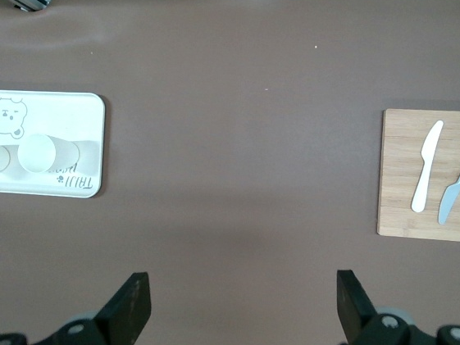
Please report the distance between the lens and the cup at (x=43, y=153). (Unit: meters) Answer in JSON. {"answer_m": 0.595}
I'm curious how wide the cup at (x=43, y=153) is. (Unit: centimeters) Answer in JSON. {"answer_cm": 6.5}
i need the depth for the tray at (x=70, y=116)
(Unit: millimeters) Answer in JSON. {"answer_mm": 672}
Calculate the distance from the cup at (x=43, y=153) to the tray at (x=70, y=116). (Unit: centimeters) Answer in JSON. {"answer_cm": 11.1}
